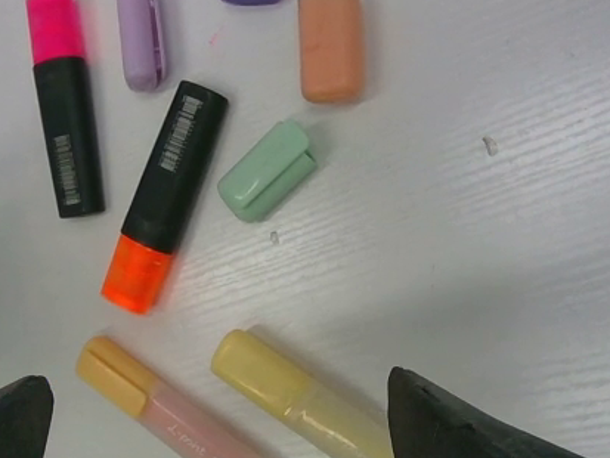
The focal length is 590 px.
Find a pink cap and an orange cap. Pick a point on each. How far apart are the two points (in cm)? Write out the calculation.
Pink cap: pixel (55, 31), depth ≈ 26.8 cm
Orange cap: pixel (138, 272), depth ≈ 26.6 cm
Gap in the image plane ≈ 11.8 cm
Depth gap = 26.8 - 26.6 = 0.2 cm
Total distance = √(gap in the image plane² + depth gap²) = √(11.8² + 0.2²) = 11.8 cm
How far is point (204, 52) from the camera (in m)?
0.257
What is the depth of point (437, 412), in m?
0.111
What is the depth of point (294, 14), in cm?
23.9
